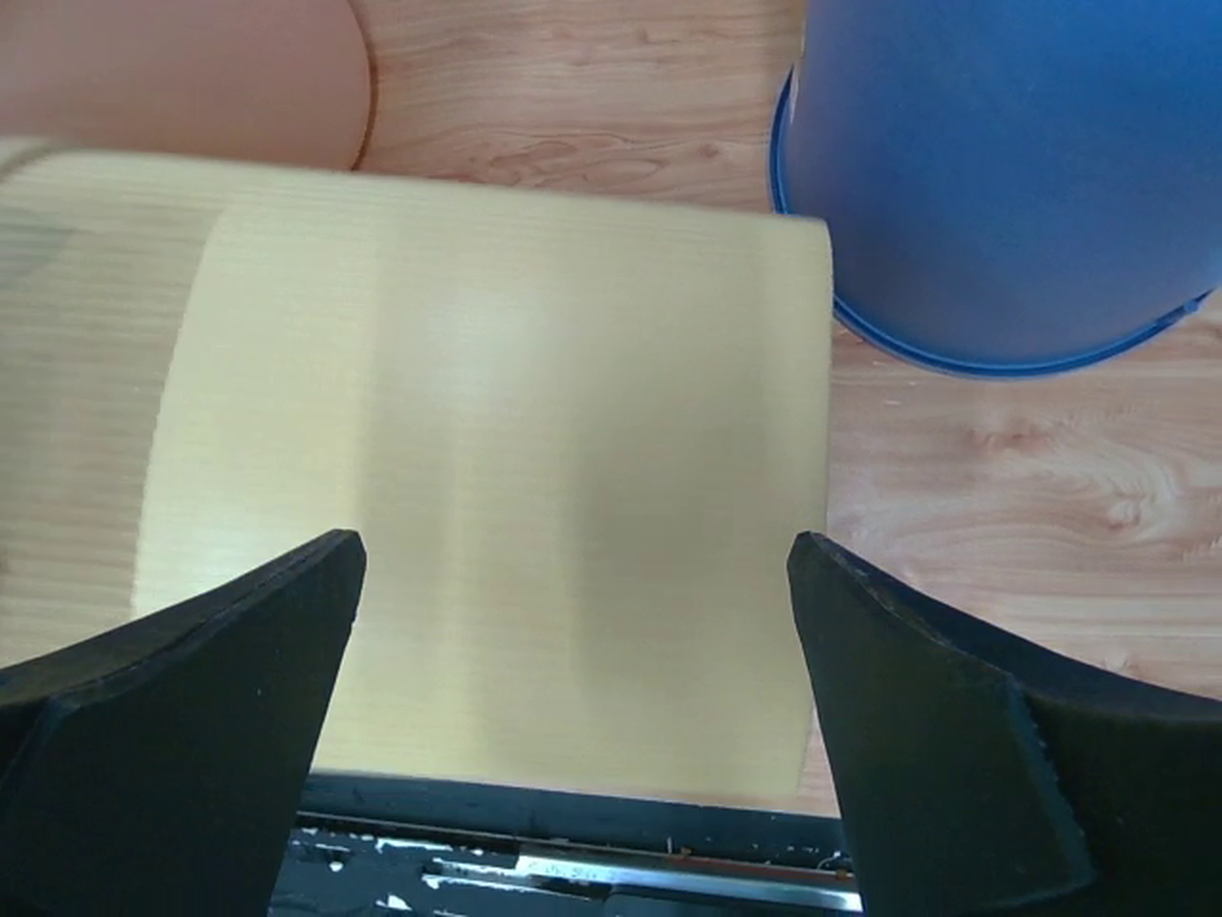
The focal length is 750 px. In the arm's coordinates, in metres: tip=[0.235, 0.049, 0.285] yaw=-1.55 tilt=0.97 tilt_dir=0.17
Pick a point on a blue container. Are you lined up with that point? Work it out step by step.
Blue container: pixel (1007, 161)
Going straight down, the gripper lands at: (628, 542)
Offset right in the image: about 0.109 m
Offset up in the image: about 0.110 m
Image right, in the arm's axes = (cos(yaw), sin(yaw)) = (cos(-1.55), sin(-1.55)) = (0.021, -1.000)
Image up, in the arm's axes = (-sin(yaw), cos(yaw)) = (1.000, 0.021)
Move = offset right * image right + offset up * image up = 0.109 * (0.021, -1.000) + 0.110 * (1.000, 0.021) = (0.112, -0.107) m
Target = tip + move = (0.235, 0.049) + (0.112, -0.107) = (0.347, -0.058) m
Length of the move = sqrt(0.112^2 + (-0.107)^2) = 0.155 m
Lined up (within 0.02 m)? 0.155 >= 0.02, so no
